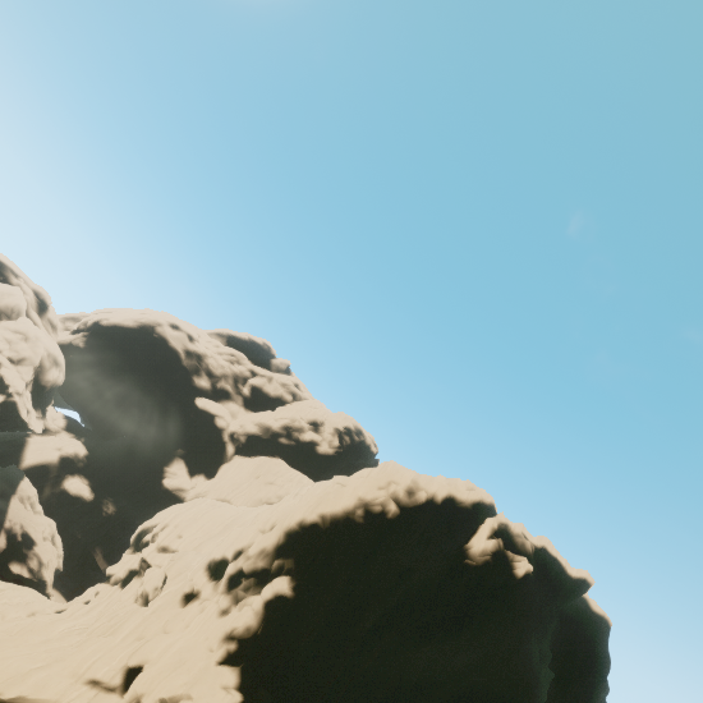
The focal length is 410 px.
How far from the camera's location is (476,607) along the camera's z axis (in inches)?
975

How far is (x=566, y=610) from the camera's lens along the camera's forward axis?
34.2 metres

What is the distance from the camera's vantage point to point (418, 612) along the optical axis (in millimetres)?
25001

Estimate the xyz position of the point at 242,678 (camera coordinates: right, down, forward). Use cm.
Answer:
(-612, 1828, 2342)

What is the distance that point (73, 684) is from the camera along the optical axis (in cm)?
2318

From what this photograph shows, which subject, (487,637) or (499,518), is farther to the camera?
(499,518)

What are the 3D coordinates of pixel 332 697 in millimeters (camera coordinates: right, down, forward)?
(-1148, 21337, 25893)

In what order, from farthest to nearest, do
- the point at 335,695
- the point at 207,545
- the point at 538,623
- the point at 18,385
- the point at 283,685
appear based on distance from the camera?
the point at 18,385 > the point at 207,545 > the point at 538,623 > the point at 335,695 > the point at 283,685

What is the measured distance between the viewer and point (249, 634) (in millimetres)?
24610

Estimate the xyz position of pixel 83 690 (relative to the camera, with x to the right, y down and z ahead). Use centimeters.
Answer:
(-1466, 1858, 2288)

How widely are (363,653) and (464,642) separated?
626cm

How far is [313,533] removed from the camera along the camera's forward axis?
27.0 metres

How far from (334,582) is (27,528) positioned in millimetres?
55549

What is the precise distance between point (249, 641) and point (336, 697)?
270 inches

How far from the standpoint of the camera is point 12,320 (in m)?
73.2

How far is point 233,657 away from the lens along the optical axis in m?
24.3

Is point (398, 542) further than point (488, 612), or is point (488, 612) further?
point (398, 542)

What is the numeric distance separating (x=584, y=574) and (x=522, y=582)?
382 inches

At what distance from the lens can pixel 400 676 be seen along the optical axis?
2586 centimetres

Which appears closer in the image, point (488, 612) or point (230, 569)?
point (488, 612)

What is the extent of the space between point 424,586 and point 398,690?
22.0 feet

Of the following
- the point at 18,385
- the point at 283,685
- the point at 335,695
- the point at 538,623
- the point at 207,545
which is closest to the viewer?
the point at 283,685

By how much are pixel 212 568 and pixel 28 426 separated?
4890cm
